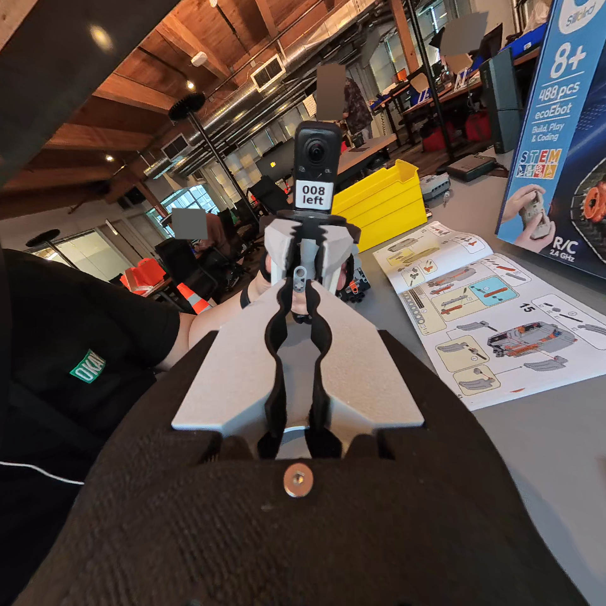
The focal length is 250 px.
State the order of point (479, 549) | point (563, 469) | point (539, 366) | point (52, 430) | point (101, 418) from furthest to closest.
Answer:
point (101, 418) > point (52, 430) > point (539, 366) > point (563, 469) > point (479, 549)

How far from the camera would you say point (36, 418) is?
24.7 cm

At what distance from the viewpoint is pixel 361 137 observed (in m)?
2.213

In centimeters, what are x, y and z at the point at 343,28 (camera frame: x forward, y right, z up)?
(498.3, 79.5, 538.4)

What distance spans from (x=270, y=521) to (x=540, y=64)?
1.256ft

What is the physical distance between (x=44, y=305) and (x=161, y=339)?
14.4 centimetres

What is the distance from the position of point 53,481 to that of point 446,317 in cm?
41.9

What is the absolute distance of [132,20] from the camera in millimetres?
2172

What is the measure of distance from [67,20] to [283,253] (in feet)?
12.061

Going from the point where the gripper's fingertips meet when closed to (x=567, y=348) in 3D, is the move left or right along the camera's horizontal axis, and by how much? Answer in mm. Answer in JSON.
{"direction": "right", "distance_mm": 199}

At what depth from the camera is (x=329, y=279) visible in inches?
7.15

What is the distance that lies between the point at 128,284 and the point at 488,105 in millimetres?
3084

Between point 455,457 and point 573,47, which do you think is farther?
point 573,47

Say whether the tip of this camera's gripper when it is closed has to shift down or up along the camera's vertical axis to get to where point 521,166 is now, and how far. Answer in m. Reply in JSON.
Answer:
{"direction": "up", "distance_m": 0.125}

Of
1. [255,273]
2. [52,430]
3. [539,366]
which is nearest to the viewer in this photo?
[539,366]

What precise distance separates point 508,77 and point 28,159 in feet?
14.408

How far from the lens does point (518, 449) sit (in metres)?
0.160

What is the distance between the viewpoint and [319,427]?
0.244 m

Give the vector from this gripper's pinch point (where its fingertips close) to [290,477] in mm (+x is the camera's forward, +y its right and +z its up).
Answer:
(-102, -1, -49)

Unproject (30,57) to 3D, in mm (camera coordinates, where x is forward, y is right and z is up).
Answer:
(2268, -2431, 2189)

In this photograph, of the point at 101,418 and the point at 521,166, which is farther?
the point at 101,418

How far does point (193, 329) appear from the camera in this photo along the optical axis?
44.2cm

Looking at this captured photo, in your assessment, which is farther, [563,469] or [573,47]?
[573,47]

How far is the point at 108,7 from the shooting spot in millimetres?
2122

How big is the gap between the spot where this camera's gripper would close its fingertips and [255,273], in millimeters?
3690

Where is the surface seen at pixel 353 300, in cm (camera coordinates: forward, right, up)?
(39.9, 7.9, 0.3)

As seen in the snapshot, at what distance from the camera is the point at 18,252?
0.311 m
